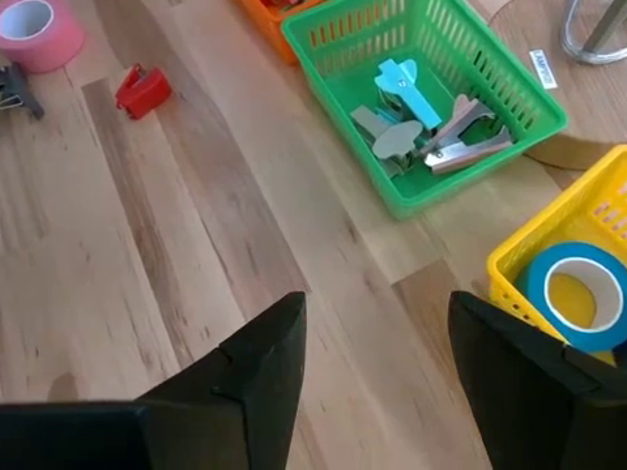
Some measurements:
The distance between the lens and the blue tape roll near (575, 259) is 238 millimetres.
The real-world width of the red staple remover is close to 38 millimetres.
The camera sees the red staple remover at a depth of 302 millimetres.
